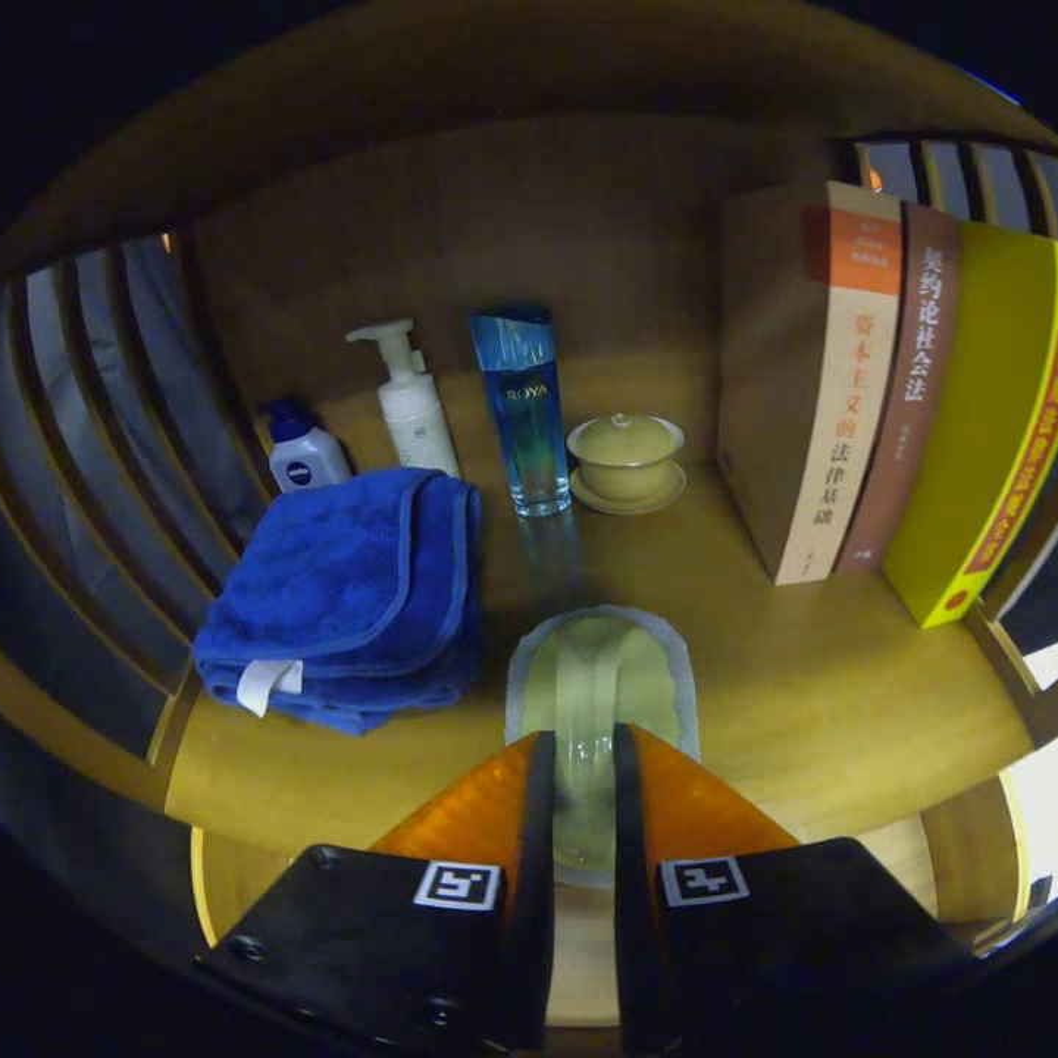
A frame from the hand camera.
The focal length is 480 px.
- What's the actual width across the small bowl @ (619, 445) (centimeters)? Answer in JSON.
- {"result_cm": 7.4}
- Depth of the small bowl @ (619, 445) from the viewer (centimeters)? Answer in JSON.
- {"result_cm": 33.3}
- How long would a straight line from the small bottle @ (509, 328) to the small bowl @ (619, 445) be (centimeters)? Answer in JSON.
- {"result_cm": 12.1}
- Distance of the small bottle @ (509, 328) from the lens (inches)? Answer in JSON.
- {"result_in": 10.7}
